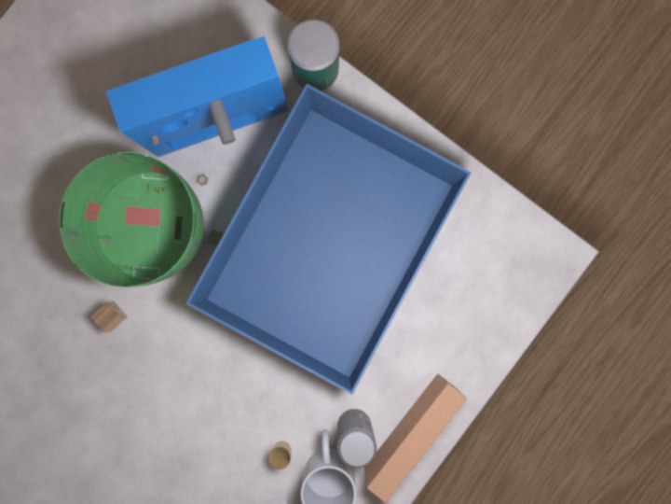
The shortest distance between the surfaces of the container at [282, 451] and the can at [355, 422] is 7.5 centimetres.
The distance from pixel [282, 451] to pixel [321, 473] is 6.8 centimetres.
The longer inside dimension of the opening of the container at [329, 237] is 33.9 centimetres.
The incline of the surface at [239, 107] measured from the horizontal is 90 degrees.
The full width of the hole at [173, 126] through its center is 4.2 centimetres.
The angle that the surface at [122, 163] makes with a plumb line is 4 degrees.
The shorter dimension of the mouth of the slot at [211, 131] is 5.5 centimetres.
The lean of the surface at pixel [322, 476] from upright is 90 degrees.
